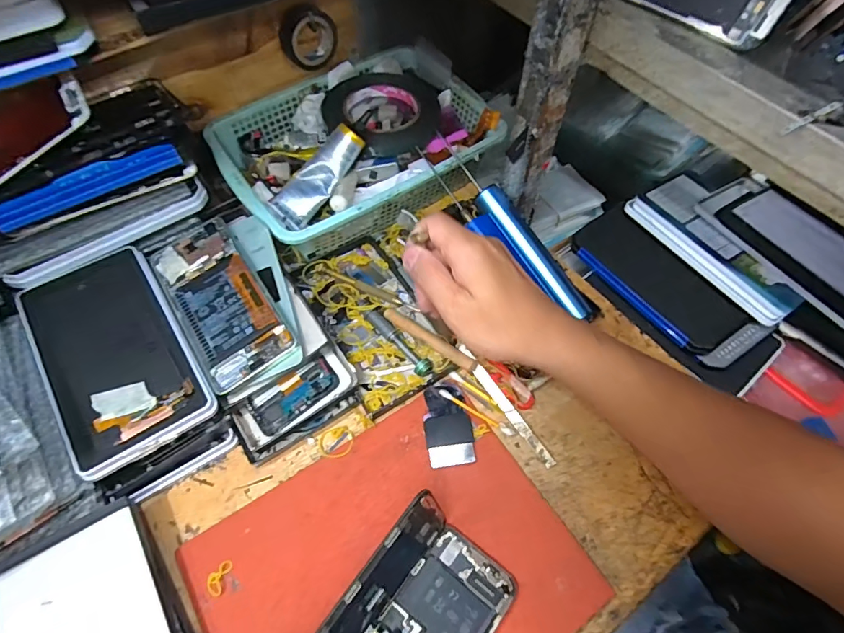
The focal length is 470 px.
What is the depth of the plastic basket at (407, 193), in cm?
50.6
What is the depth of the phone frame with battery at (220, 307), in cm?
40.3
